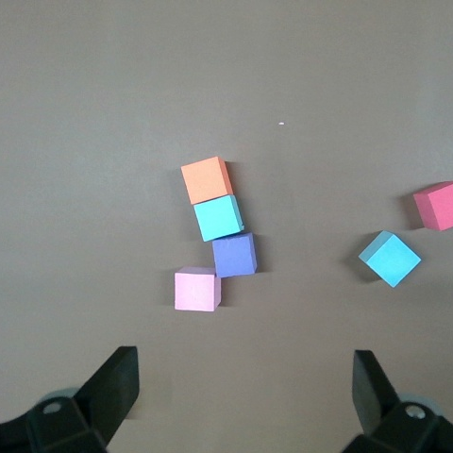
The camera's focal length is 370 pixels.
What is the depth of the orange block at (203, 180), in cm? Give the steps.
Actual size ~ 6.5 cm
Edges: (186, 185), (227, 174)
Size in the image = sqrt((227 - 186)**2 + (185 - 174)**2) = 42 px
Depth = focal length * actual size / size in the image = 370 * 6.5 / 42 = 57.3 cm
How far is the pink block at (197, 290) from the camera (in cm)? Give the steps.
Actual size ~ 6.8 cm
Edges: (197, 267), (197, 310)
Size in the image = 310 - 267 = 43 px
Depth = focal length * actual size / size in the image = 370 * 6.8 / 43 = 58.5 cm
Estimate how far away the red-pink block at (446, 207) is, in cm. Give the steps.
Actual size ~ 6.6 cm
Edges: (438, 184), (452, 225)
Size in the image = sqrt((452 - 438)**2 + (225 - 184)**2) = 43 px
Depth = focal length * actual size / size in the image = 370 * 6.6 / 43 = 56.8 cm
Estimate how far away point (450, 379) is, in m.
0.633
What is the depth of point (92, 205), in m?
0.630
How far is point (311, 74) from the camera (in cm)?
59.8
